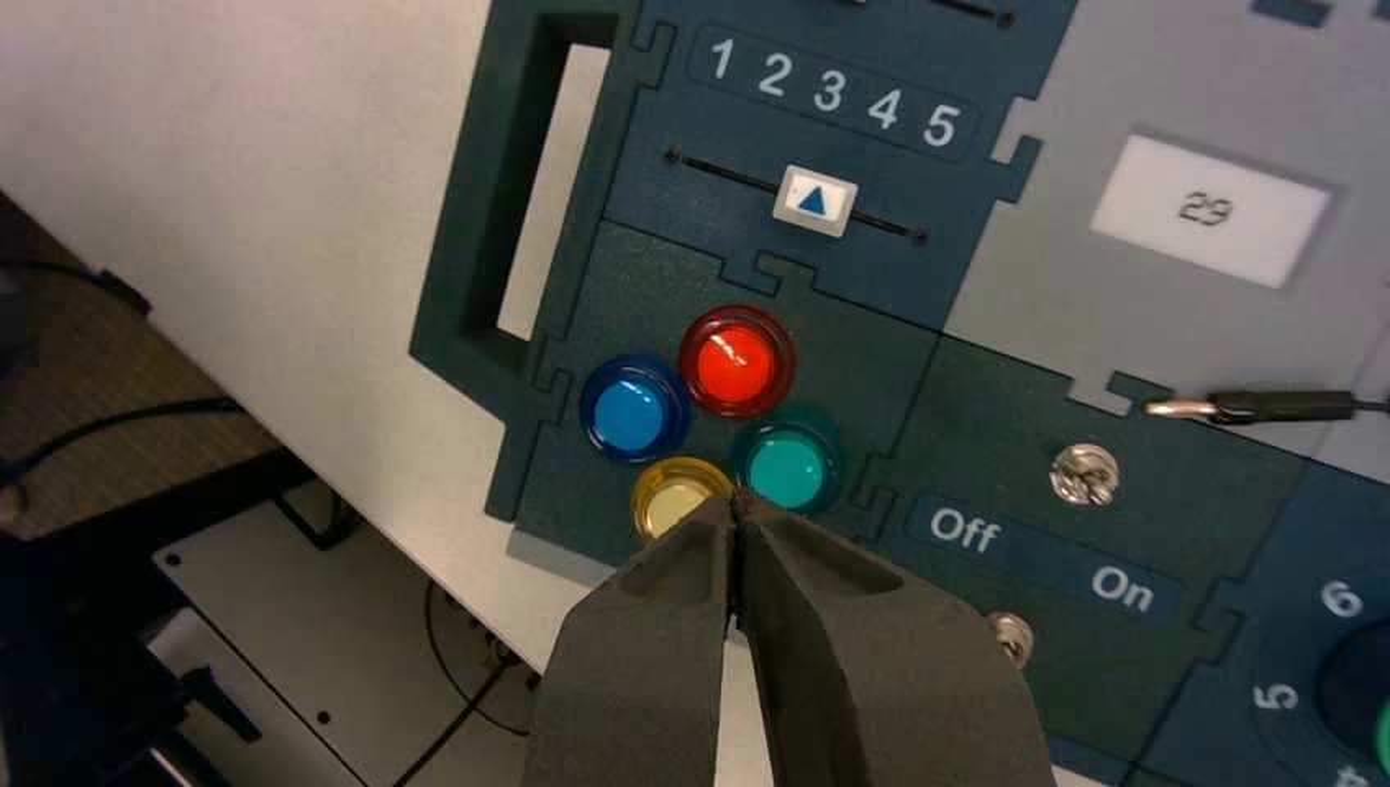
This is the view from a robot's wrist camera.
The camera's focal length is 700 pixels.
Could a parallel gripper set to 70 mm close around the red button?
yes
depth from camera for the red button
[mm]
about 194 mm
